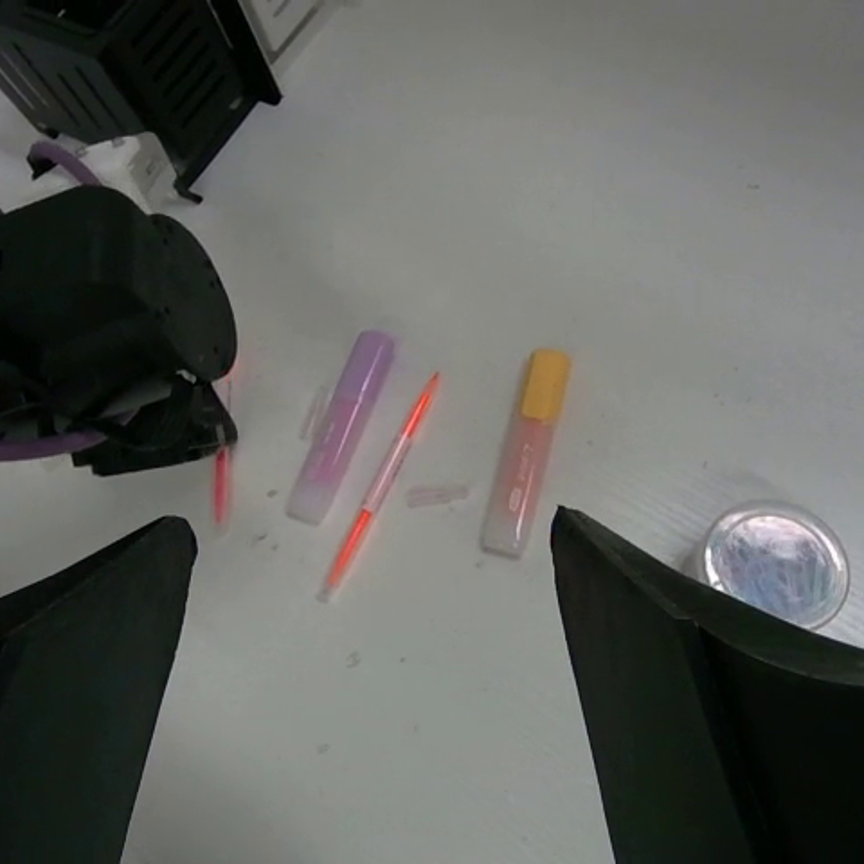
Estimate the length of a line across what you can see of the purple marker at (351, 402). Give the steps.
True size ~ 12.0 cm
Opposite edges: (300, 521), (382, 332)
Size in the image = sqrt((382 - 300)**2 + (521 - 332)**2) = 206 px
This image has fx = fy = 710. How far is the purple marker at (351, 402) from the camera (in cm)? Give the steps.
Depth = focal length * true size / size in the image = 710 * 12.0 / 206 = 41.4 cm
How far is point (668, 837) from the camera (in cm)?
8.6
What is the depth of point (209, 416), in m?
0.373
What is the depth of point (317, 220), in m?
0.488
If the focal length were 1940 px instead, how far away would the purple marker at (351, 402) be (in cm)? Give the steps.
Depth = focal length * true size / size in the image = 1940 * 12.0 / 206 = 113.0 cm
